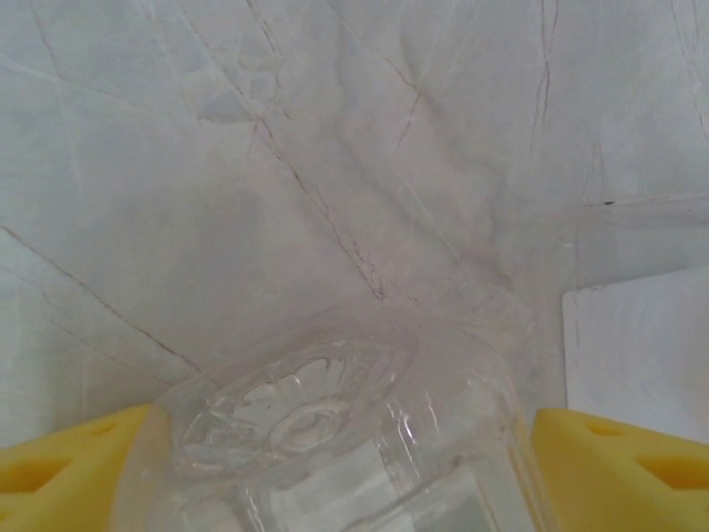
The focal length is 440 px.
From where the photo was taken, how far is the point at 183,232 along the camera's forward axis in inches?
3.66

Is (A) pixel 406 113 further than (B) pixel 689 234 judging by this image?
No

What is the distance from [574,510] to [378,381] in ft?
0.154

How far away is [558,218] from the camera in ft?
0.409

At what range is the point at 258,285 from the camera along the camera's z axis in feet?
0.324

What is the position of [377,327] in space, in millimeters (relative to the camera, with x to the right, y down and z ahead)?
(7, 15, 109)

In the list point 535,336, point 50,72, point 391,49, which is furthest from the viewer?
point 535,336

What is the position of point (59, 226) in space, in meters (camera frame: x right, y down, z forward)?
(-0.057, -0.008, 0.085)

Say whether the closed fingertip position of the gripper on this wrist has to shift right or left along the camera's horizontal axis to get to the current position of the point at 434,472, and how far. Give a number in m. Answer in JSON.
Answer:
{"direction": "right", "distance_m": 0.022}

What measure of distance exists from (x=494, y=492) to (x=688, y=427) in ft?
0.273

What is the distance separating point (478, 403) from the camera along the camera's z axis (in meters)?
0.116

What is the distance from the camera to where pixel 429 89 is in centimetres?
10.9

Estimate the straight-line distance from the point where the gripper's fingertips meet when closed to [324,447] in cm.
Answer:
1.3

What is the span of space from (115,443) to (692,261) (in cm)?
17.4

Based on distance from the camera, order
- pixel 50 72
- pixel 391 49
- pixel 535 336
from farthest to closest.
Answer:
pixel 535 336
pixel 391 49
pixel 50 72

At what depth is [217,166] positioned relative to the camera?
94mm

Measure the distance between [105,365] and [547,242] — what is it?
4.57 inches

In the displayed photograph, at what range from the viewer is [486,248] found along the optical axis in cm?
11.8

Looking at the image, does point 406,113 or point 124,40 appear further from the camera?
point 406,113

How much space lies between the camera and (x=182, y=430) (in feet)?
0.308

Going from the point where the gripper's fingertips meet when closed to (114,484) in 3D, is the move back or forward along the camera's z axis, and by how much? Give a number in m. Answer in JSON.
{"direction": "back", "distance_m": 0.021}

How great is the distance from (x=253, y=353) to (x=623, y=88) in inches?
5.15

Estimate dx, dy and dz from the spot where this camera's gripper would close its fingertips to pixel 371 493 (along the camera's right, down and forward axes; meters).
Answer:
(0.005, 0.020, 0.013)

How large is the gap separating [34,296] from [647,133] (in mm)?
169

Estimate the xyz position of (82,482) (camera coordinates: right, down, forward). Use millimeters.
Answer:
(-39, 32, 64)

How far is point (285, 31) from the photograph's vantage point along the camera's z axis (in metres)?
0.097
